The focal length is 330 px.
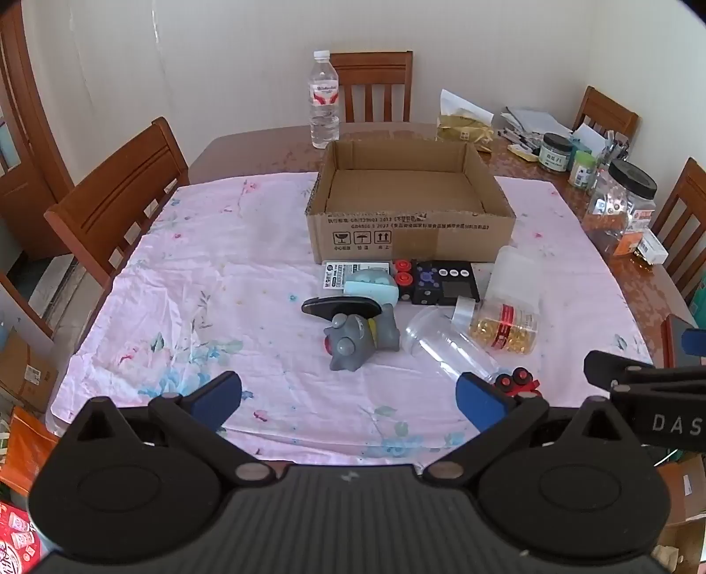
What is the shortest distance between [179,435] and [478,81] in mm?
1603

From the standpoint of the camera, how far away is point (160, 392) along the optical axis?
297 millimetres

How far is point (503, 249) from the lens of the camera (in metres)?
0.367

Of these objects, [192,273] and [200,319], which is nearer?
[200,319]

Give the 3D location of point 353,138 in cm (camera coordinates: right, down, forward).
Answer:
(0.9, -36.1, 69.3)

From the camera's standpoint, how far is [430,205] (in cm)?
47.2

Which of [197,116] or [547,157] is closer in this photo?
[547,157]

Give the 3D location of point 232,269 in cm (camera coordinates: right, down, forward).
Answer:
(-15.3, -3.5, 41.1)

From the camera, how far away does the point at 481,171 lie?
45.5 cm

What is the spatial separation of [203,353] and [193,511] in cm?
31.3

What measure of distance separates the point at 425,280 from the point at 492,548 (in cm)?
32.6

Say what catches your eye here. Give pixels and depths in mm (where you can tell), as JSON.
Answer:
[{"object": "water bottle", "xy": [324, 100]}, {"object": "grey toy animal", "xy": [358, 338], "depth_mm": 296}, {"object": "empty cardboard box", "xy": [411, 208]}, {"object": "pale blue case", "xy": [369, 285], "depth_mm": 345}, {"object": "clear cup", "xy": [446, 345]}]

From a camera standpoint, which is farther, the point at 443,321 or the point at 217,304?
the point at 217,304

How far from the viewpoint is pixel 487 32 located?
0.976m

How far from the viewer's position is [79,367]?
0.310 meters

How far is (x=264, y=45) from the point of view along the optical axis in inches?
41.40

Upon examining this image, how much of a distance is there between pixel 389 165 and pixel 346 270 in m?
0.265

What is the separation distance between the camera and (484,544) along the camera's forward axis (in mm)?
38
